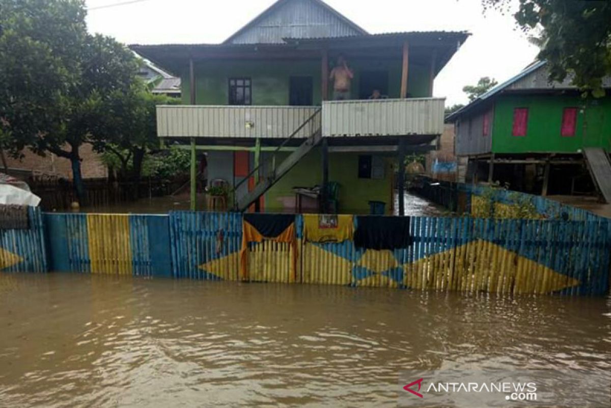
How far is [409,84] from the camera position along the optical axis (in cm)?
1490

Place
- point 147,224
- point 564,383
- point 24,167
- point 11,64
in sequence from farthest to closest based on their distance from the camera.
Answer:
point 24,167 > point 11,64 > point 147,224 > point 564,383

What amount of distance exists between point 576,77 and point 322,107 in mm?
6620

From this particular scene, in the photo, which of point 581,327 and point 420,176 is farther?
point 420,176

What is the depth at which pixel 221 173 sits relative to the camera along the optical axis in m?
16.1

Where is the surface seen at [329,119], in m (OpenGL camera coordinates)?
(0.71, 2.55, -11.50)

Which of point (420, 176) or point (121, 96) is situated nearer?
point (121, 96)

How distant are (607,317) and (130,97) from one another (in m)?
18.2

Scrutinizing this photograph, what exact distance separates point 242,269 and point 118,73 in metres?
13.9

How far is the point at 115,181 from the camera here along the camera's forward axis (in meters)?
20.9

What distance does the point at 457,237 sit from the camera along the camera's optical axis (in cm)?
720

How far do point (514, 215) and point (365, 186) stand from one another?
660cm

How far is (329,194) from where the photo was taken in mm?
14414

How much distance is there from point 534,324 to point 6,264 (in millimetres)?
10497

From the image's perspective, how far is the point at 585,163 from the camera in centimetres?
1808

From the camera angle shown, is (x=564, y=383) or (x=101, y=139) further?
(x=101, y=139)

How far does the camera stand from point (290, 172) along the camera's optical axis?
50.8ft

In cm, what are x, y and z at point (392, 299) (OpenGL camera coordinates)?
(159, -173, -696)

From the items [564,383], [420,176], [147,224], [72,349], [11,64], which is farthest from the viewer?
[420,176]

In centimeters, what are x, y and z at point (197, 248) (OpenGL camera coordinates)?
(-224, -91, -792)

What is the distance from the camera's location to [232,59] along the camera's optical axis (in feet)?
49.1

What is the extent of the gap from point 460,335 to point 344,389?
2259 mm

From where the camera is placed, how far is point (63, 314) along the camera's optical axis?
20.6 feet
